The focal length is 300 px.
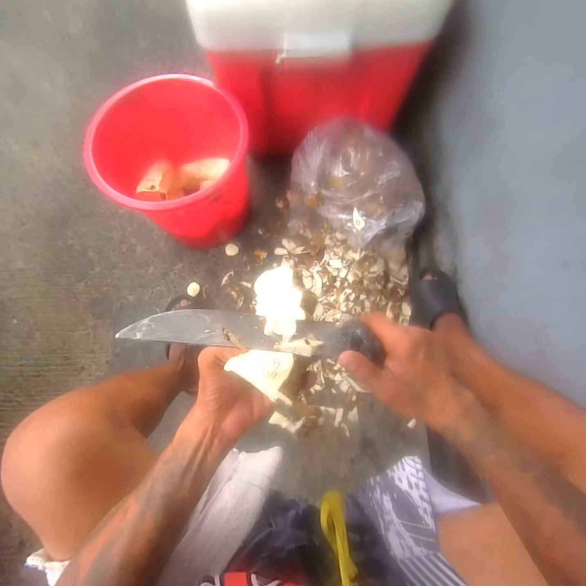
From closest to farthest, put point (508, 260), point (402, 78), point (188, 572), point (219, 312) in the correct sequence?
point (219, 312) < point (188, 572) < point (508, 260) < point (402, 78)

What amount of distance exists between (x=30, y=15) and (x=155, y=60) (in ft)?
1.656

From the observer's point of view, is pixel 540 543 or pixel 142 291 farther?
pixel 142 291

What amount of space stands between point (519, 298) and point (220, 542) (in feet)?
1.900

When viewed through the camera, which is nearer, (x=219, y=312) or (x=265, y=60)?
(x=219, y=312)

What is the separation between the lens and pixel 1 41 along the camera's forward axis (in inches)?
40.27

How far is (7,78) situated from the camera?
0.980 m

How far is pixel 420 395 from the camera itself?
282 mm

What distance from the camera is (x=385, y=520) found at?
0.384m

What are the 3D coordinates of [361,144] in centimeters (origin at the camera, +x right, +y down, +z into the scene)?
(15.3, -32.9, 66.4)

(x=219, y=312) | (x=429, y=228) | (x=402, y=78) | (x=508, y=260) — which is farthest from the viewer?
(x=429, y=228)

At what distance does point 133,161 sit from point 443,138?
0.740 metres

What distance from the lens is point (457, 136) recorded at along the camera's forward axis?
678 millimetres

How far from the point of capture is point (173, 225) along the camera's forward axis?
695mm

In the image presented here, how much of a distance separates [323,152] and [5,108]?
1.054m

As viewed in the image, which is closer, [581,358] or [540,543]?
[540,543]

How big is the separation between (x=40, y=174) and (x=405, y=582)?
122.7cm

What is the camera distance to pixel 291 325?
0.262 meters

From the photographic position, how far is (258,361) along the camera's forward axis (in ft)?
0.885

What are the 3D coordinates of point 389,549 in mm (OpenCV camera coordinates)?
(116, 308, 360)

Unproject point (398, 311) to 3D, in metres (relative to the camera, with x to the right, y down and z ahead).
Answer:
(0.267, 0.046, 0.756)

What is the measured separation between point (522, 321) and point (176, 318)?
56.7 centimetres

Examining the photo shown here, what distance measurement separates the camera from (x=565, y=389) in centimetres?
42.3
